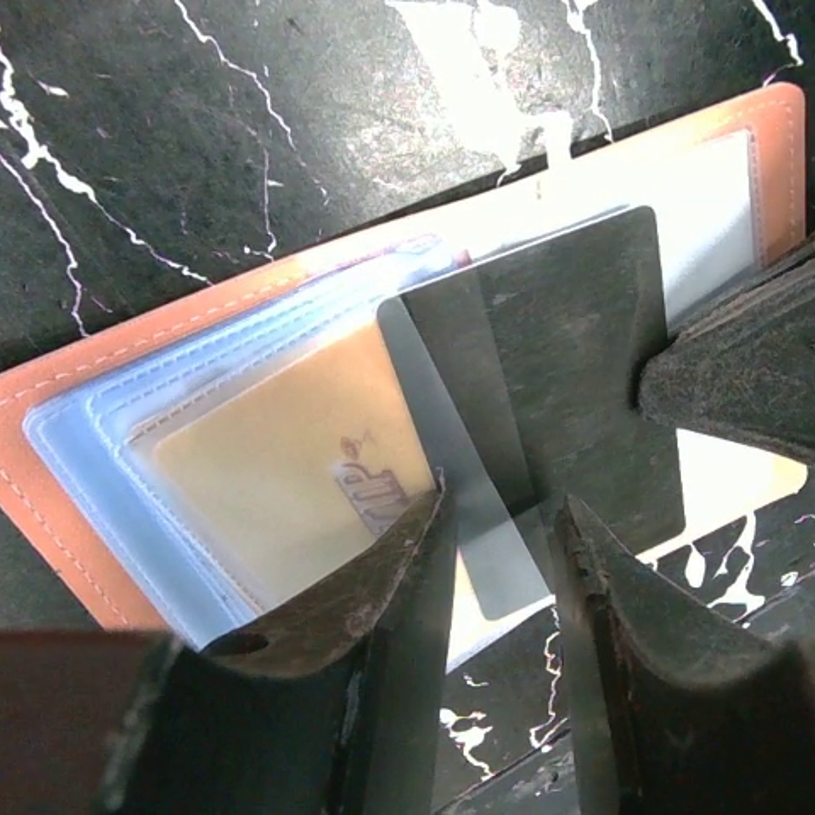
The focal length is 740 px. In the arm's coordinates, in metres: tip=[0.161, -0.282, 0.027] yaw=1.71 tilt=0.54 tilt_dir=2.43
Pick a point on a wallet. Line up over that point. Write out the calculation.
Wallet: at (197, 457)
Where the gripper would land: (491, 490)
Offset right in the image: about -0.053 m
Offset up in the image: about 0.023 m
Image right, in the arm's axes = (cos(yaw), sin(yaw)) = (cos(1.71), sin(1.71)) = (-0.139, 0.990)
Image up, in the arm's axes = (-sin(yaw), cos(yaw)) = (-0.990, -0.139)
Move = offset right * image right + offset up * image up = -0.053 * (-0.139, 0.990) + 0.023 * (-0.990, -0.139) = (-0.015, -0.056) m
New position = tip + move = (0.161, -0.282) + (-0.015, -0.056) = (0.146, -0.338) m
Distance to move = sqrt((-0.015)^2 + (-0.056)^2) = 0.058 m
Lined up to begin with (within 0.02 m)? 0.058 >= 0.02, so no
